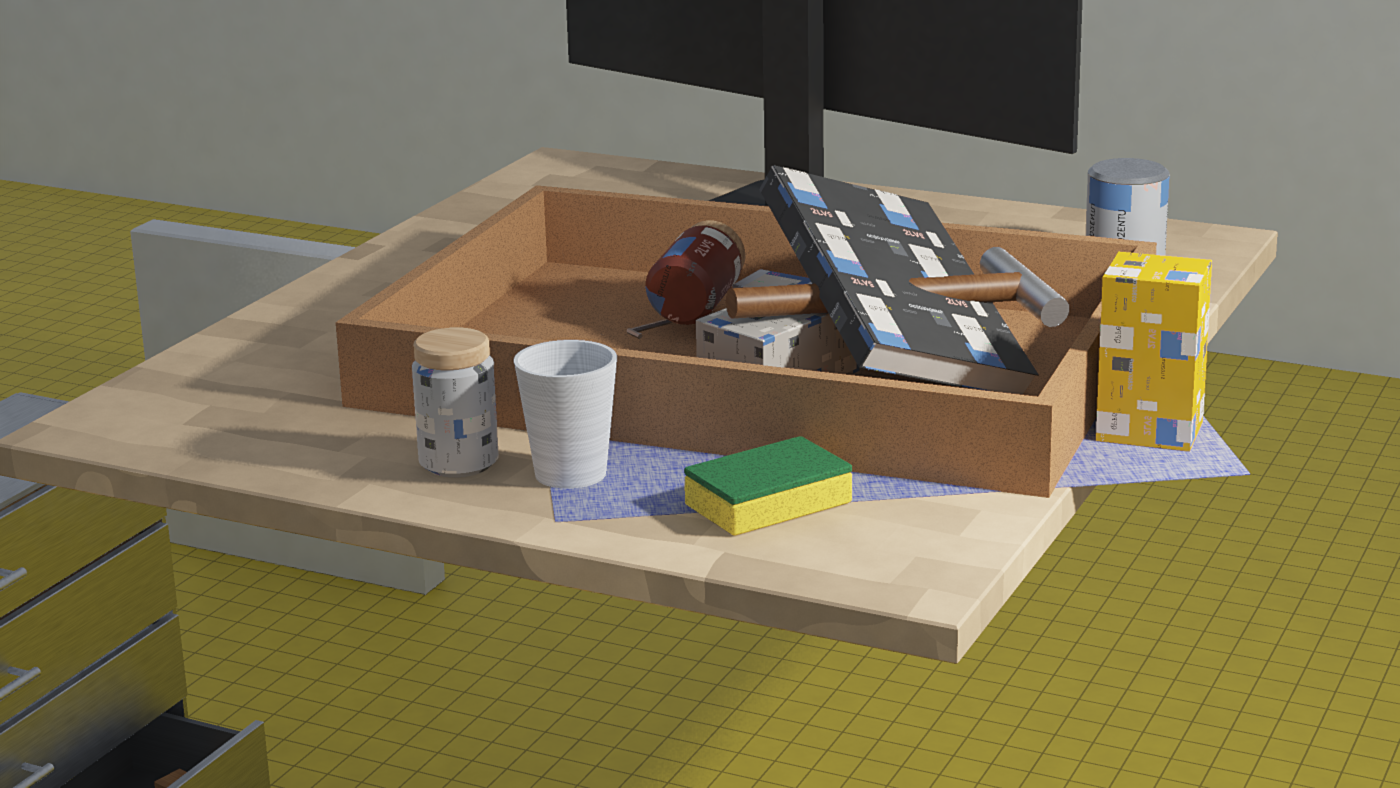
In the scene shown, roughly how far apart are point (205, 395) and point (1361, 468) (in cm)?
264.4

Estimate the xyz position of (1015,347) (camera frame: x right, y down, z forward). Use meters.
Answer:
(0.261, -0.038, 2.020)

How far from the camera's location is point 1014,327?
7.116 ft

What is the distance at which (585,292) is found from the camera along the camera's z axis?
2.282 metres

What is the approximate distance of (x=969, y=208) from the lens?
250.3 centimetres

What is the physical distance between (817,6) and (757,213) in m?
0.234

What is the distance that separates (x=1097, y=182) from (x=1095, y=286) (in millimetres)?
112

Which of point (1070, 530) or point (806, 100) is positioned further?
point (1070, 530)

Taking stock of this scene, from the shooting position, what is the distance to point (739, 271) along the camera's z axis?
2.187 m

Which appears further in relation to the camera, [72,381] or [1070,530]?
[72,381]

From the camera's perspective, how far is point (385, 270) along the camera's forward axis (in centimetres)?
236.3

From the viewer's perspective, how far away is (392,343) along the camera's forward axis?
1.998m

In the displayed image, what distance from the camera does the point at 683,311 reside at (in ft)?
7.023

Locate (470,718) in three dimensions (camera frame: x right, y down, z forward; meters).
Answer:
(-0.326, 0.460, 3.466)

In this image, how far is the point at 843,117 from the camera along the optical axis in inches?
193.59

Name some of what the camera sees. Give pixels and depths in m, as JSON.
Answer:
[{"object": "jar", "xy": [695, 272], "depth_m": 2.120}, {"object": "hammer", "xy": [972, 288], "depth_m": 2.045}]

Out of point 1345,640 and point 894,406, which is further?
point 1345,640

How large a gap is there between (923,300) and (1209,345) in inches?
111.72
